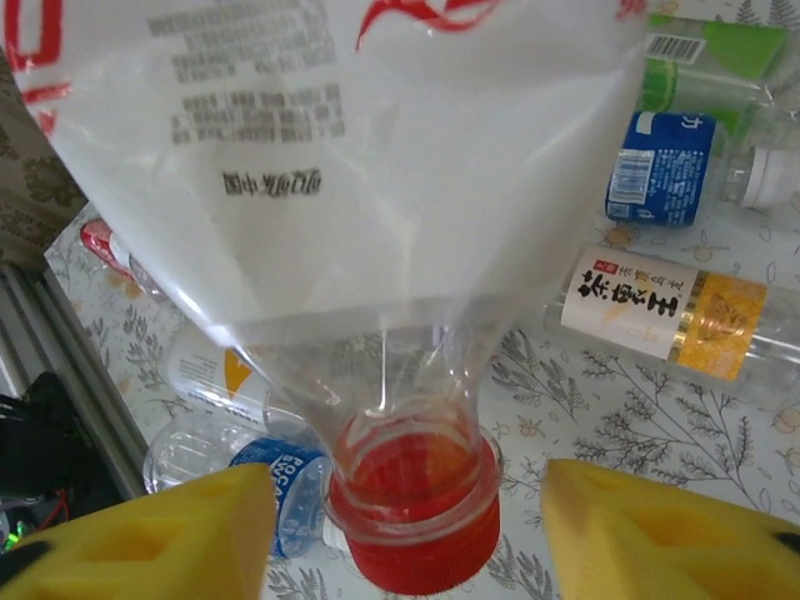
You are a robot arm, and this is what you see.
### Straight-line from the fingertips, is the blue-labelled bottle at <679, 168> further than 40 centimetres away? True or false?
false

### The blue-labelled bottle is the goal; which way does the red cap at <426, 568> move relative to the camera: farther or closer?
farther

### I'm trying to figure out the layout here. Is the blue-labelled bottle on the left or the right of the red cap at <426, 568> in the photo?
right

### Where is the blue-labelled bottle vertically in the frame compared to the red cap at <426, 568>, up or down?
up

